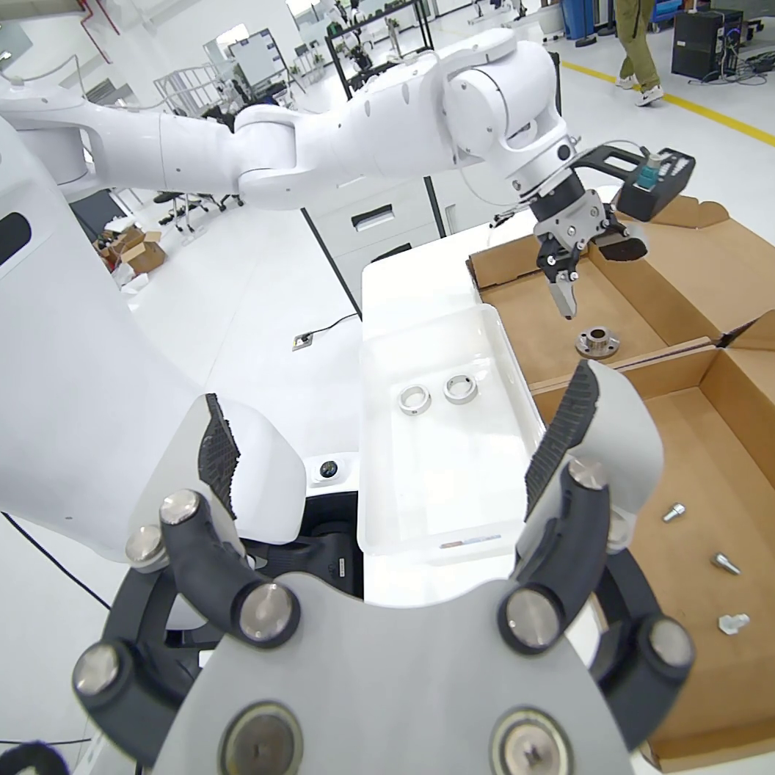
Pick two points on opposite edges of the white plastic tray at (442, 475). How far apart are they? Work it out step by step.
Real span ≈ 31.4 cm
Edge pixels: (448, 562), (454, 313)
Span in the image = √((454 - 448)² + (562 - 313)²) = 249 px
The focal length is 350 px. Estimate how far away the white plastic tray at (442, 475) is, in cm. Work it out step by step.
Distance from the camera = focal length × real span / span in the image = 350 × 31.4 / 249 = 44.1 cm
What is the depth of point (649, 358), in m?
0.384
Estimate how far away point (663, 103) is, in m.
2.526
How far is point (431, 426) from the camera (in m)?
0.498
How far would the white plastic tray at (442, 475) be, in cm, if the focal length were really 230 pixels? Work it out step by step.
Distance from the camera = focal length × real span / span in the image = 230 × 31.4 / 249 = 29.0 cm
